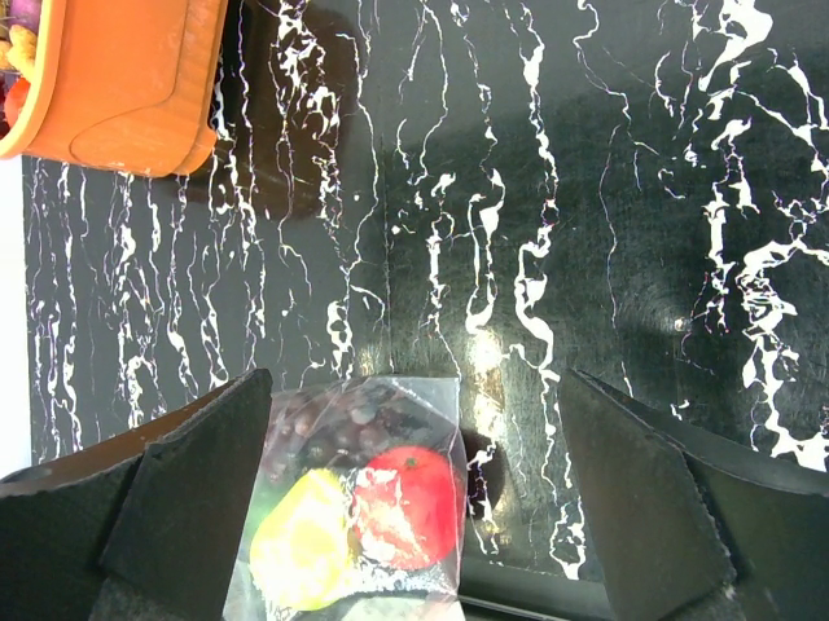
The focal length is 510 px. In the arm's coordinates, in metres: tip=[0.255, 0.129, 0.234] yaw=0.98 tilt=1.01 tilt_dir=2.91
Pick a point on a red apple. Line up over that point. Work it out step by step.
Red apple: pixel (409, 494)
Going straight down, the gripper lands at: (580, 356)
Gap right in the picture ≈ -0.098 m
Gap up in the picture ≈ -0.089 m
Picture right, in the arm's axes = (cos(yaw), sin(yaw)) = (cos(0.98), sin(0.98)) = (0.557, 0.830)
Picture up, in the arm's axes = (-sin(yaw), cos(yaw)) = (-0.830, 0.557)
Move = gap right * picture right + gap up * picture up = -0.098 * (0.557, 0.830) + (-0.089) * (-0.830, 0.557) = (0.019, -0.131) m
Target = tip + move = (0.255, 0.129) + (0.019, -0.131) = (0.274, -0.002) m
Length of the move = sqrt(0.019^2 + (-0.131)^2) = 0.132 m
Lined up already (within 0.02 m)? 0.132 >= 0.02, so no
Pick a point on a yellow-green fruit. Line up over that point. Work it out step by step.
Yellow-green fruit: pixel (301, 555)
Going straight down, the gripper lands at: (580, 356)
Gap right in the picture ≈ -0.160 m
Gap up in the picture ≈ -0.128 m
Picture right, in the arm's axes = (cos(yaw), sin(yaw)) = (cos(0.98), sin(0.98)) = (0.557, 0.830)
Picture up, in the arm's axes = (-sin(yaw), cos(yaw)) = (-0.830, 0.557)
Move = gap right * picture right + gap up * picture up = -0.160 * (0.557, 0.830) + (-0.128) * (-0.830, 0.557) = (0.017, -0.204) m
Target = tip + move = (0.255, 0.129) + (0.017, -0.204) = (0.272, -0.075) m
Length of the move = sqrt(0.017^2 + (-0.204)^2) = 0.205 m
Lined up already (within 0.02 m)? 0.205 >= 0.02, so no
